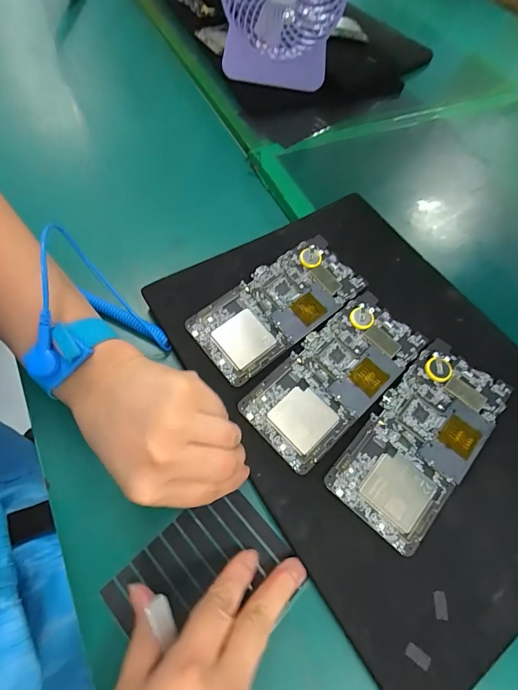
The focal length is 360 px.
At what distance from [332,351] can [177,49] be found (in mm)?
488

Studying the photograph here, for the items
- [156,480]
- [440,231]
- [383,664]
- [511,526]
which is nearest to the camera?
[156,480]

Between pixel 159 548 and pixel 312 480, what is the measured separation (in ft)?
0.379

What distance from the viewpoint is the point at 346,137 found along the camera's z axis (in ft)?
1.436

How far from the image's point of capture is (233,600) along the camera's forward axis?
0.212 meters

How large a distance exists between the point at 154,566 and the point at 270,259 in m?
0.258

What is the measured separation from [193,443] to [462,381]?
214mm

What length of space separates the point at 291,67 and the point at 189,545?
523 mm

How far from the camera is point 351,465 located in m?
0.259

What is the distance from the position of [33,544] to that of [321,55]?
22.27 inches

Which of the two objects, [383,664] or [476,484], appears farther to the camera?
[476,484]

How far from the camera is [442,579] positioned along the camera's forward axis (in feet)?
0.764

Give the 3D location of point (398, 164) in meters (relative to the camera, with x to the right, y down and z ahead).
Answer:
(0.206, -0.265, 0.523)

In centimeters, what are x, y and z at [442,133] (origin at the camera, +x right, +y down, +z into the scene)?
(25.7, -29.5, 49.7)

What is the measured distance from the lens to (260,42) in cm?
42.9

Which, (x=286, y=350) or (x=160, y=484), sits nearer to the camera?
(x=160, y=484)

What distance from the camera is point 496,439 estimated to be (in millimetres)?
261

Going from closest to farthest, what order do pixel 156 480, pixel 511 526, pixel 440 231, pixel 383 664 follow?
pixel 156 480 < pixel 383 664 < pixel 511 526 < pixel 440 231

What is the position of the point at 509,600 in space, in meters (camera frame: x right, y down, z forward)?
(0.161, 0.164, 0.229)

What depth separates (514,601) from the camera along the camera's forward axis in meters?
0.229

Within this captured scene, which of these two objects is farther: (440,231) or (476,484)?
(440,231)

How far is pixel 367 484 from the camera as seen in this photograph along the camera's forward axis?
253 mm

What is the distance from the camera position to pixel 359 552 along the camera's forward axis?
23.7 cm
